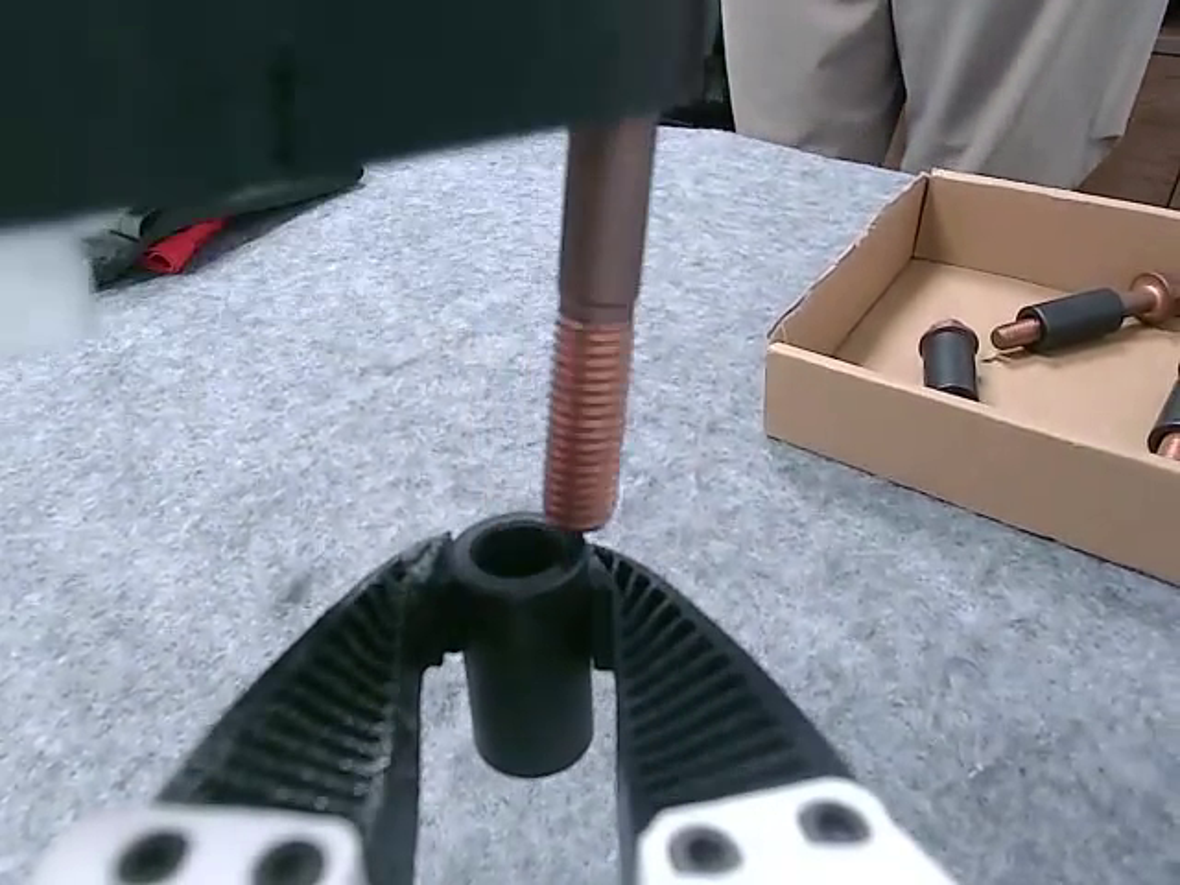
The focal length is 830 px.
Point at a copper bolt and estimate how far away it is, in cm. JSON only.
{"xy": [609, 166], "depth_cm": 10.2}
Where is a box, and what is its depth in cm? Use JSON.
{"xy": [1046, 456], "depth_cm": 24.4}
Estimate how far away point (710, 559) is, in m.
0.27
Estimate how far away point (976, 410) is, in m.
0.25
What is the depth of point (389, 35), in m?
0.09
